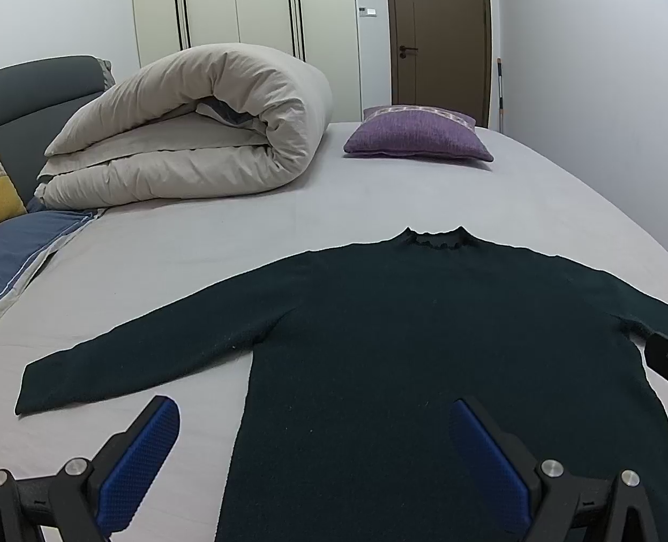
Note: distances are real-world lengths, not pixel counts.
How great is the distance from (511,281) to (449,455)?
0.247 metres

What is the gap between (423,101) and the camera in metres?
2.251

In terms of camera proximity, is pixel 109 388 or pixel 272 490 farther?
pixel 109 388

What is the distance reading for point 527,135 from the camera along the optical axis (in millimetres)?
1804

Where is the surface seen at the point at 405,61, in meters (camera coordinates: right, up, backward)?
(0.567, 1.609, -2.089)

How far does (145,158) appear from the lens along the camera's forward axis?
2.063ft

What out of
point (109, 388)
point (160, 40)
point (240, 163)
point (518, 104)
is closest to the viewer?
point (109, 388)

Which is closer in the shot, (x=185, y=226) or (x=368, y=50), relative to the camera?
(x=185, y=226)

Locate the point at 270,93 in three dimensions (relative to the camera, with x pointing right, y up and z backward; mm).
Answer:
(-114, 339, -548)

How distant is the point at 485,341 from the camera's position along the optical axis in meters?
0.300

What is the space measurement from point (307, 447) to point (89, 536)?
211 millimetres

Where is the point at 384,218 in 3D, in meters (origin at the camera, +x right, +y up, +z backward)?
(0.086, 0.089, -0.546)

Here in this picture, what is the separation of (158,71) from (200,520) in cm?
78.7

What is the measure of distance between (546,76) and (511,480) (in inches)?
91.09

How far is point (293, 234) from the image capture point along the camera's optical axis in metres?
0.513

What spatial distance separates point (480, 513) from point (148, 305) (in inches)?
17.04

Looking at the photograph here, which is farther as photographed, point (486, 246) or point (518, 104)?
point (518, 104)

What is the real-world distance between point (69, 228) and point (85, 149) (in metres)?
0.233

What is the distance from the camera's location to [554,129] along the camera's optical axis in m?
1.516

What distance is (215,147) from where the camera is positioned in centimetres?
64.4

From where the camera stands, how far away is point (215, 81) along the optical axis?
1.820 feet

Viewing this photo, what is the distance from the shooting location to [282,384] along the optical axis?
276 millimetres

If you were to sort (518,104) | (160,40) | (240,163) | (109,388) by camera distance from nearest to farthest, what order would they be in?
(109,388), (240,163), (160,40), (518,104)
